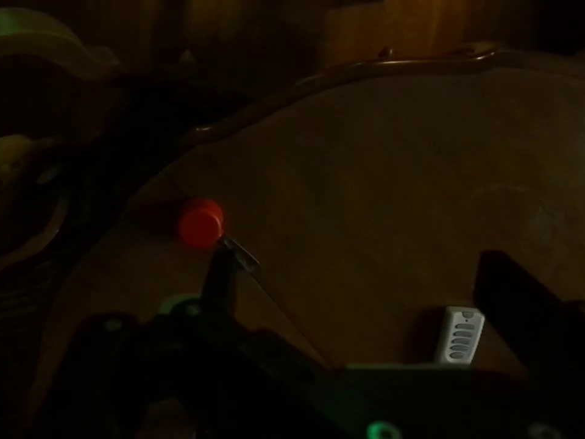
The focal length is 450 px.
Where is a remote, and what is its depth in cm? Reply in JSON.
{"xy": [462, 325], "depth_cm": 59.7}
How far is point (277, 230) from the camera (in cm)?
56.2
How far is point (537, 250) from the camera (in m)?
0.575
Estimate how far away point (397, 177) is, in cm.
53.9
